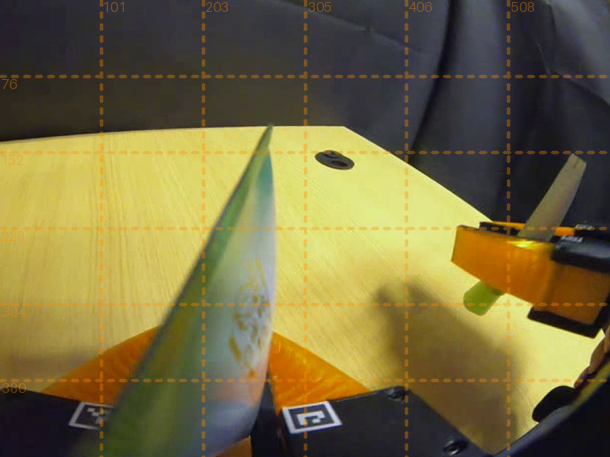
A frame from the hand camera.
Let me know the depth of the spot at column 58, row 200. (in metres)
0.229 meters
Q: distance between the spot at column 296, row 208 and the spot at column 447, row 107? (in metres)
0.555 meters
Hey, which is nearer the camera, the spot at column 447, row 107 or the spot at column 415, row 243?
the spot at column 415, row 243
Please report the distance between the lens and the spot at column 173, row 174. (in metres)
0.316 meters
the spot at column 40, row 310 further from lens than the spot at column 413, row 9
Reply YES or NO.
NO
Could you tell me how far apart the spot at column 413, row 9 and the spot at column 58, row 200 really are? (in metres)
0.668 meters
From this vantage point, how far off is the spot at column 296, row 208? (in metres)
0.322 meters
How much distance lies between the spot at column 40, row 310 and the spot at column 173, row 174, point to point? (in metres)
0.219 meters
